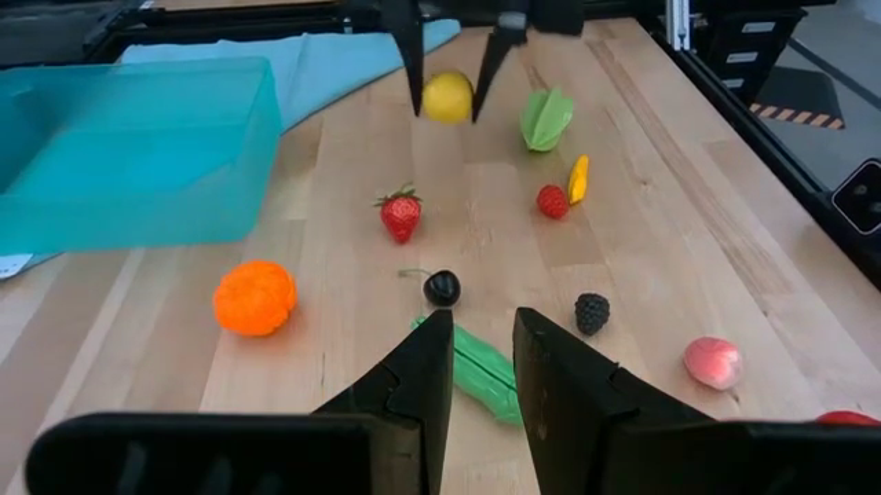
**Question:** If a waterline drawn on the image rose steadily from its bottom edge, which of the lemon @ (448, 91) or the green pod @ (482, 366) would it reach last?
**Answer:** the lemon

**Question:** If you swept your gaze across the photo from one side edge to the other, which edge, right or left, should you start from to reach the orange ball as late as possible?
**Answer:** right

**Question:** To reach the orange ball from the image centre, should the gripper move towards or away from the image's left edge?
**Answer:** towards

